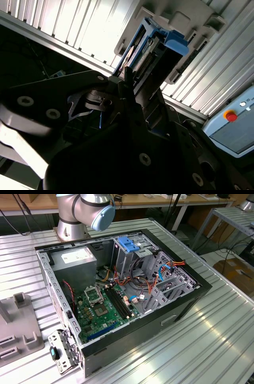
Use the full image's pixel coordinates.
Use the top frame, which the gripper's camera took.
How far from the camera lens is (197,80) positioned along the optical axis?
1.592 ft

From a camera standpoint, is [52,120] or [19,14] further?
[19,14]

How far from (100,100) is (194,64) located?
0.423 m

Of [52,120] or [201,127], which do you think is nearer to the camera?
[52,120]

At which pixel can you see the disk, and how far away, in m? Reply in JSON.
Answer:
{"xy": [153, 53], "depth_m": 0.129}

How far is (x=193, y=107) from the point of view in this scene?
21.07 inches

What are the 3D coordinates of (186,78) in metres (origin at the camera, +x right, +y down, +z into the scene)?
(0.185, -0.048, 0.483)

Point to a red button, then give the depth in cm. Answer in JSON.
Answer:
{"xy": [230, 116], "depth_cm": 48.2}

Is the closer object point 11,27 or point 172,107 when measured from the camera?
point 172,107

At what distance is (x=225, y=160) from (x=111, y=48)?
1.328ft

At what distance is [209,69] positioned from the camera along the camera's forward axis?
1.527 ft

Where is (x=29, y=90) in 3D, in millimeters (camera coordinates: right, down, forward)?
(-47, -2, 76)

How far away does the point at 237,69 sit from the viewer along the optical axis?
0.461 metres

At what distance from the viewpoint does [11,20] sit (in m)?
0.418

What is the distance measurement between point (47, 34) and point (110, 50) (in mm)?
179

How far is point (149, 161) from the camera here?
0.068m

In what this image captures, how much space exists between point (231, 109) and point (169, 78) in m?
0.226

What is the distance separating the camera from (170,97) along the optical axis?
521mm

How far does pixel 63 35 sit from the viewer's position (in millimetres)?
435
